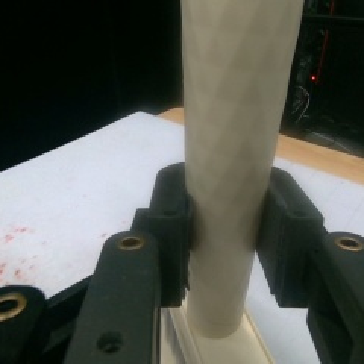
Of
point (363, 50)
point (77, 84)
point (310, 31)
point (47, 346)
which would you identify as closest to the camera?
point (47, 346)

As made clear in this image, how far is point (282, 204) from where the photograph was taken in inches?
3.13

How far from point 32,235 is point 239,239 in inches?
10.82

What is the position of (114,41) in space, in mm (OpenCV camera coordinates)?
(-256, -536, 1264)

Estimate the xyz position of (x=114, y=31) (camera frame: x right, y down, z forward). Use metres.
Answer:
(-0.253, -0.569, 1.248)

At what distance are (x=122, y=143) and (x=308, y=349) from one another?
1.133 feet

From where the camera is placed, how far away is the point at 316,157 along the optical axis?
446 millimetres

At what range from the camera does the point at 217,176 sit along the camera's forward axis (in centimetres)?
7.8

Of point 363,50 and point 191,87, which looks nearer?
point 191,87

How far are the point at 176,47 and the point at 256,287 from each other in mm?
1410

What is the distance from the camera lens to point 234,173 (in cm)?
7.7

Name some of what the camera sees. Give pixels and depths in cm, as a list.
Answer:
- brush (237, 114): 6.9 cm

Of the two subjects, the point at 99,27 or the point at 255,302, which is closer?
the point at 255,302

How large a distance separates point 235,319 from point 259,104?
9.0 centimetres

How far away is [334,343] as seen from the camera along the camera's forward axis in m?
0.07

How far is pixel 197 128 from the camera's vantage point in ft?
0.24

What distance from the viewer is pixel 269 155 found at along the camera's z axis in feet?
0.26

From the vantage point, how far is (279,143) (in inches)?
18.91
